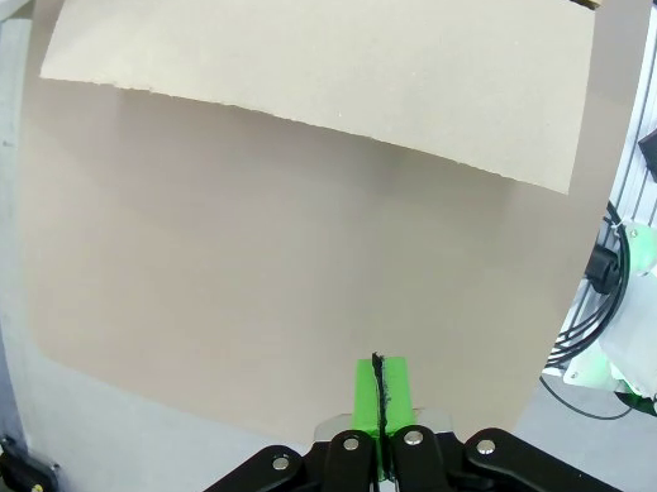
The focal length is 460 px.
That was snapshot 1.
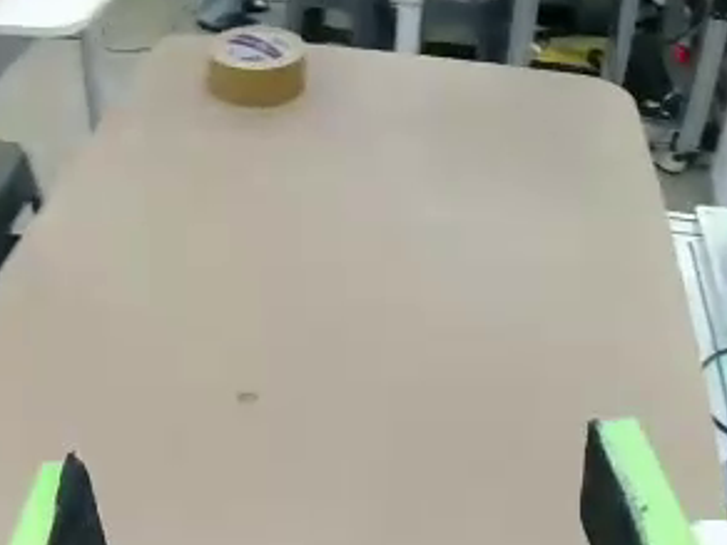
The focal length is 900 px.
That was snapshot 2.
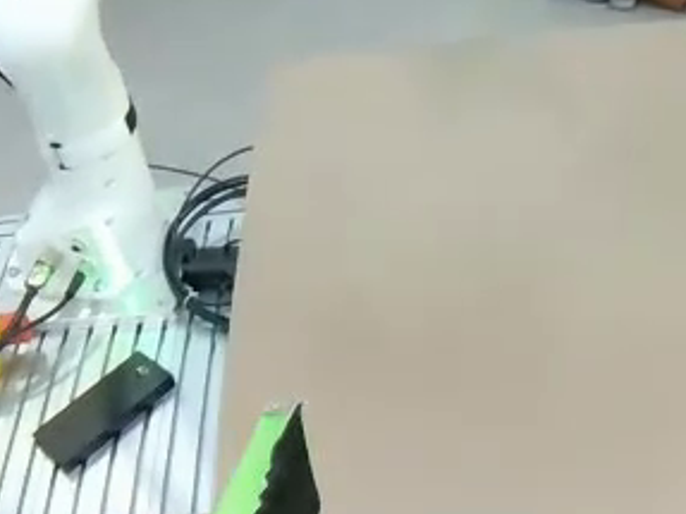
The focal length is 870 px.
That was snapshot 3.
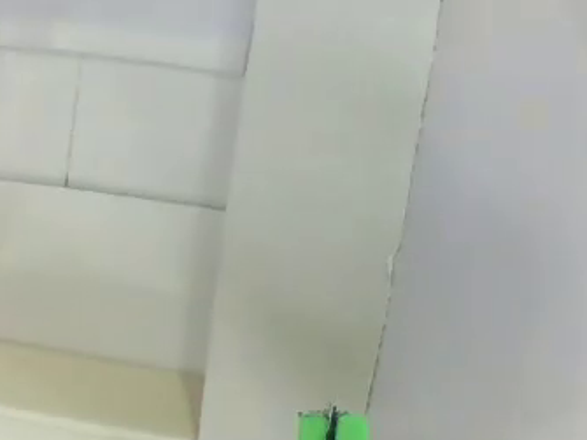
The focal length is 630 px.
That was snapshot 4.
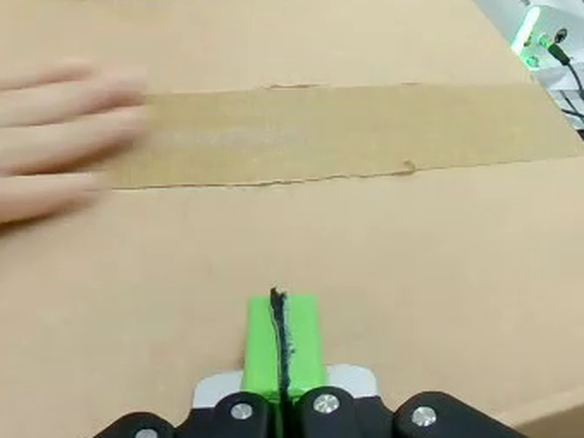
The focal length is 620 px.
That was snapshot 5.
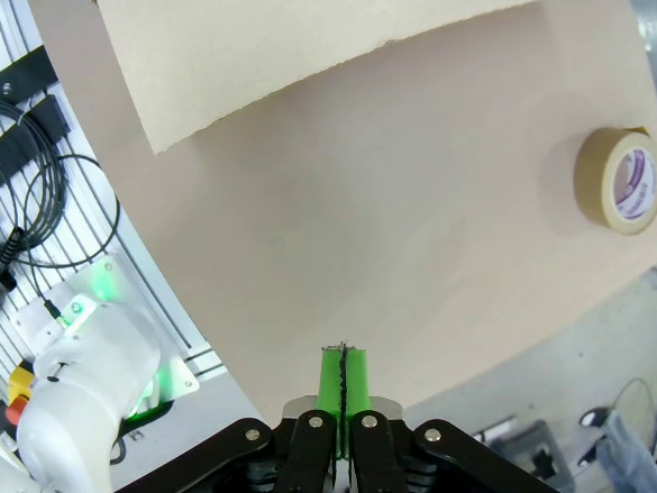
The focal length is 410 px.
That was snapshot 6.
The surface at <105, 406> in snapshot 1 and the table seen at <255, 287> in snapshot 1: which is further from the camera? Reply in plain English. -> The surface at <105, 406> in snapshot 1 lies farther out.
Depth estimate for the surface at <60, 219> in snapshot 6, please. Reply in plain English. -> 46.9 cm or so.
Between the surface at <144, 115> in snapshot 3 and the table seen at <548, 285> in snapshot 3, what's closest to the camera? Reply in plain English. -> The table seen at <548, 285> in snapshot 3 is closest.
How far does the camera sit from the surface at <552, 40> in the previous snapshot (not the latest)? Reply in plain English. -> 71.0 cm or so.
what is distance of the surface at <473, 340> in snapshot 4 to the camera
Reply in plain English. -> Its depth is about 44.7 cm.
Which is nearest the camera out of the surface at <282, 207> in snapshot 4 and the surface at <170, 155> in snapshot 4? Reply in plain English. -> I'd say the surface at <282, 207> in snapshot 4.
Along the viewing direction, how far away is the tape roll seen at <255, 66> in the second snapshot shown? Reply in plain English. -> It's 94.6 cm away.
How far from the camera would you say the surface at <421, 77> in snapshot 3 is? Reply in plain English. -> The camera is 100.2 cm from the surface at <421, 77> in snapshot 3.
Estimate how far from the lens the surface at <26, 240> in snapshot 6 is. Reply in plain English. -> I'd say 45.5 cm.
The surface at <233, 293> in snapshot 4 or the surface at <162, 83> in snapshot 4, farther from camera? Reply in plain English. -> The surface at <162, 83> in snapshot 4, I'd say.
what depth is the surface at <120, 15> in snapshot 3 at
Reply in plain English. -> 352.4 cm, roughly.
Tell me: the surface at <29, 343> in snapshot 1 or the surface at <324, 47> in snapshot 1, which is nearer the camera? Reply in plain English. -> Looks like the surface at <324, 47> in snapshot 1.
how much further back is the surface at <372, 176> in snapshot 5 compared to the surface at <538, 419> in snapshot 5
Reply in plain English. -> Roughly 5.1 cm farther from the camera.
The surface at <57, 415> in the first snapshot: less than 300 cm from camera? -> Yes.
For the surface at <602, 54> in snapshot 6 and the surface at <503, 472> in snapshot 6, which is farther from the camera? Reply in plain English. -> I think the surface at <602, 54> in snapshot 6.
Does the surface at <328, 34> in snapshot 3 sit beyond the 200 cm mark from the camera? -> Yes.
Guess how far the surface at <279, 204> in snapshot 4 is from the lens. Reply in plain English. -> Close to 31.7 cm.
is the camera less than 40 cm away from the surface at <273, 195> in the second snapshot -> No.
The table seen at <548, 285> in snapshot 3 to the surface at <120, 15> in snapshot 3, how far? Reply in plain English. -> They're about 321.3 cm apart.
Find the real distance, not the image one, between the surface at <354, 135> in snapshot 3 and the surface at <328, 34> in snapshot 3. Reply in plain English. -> approx 229.3 cm
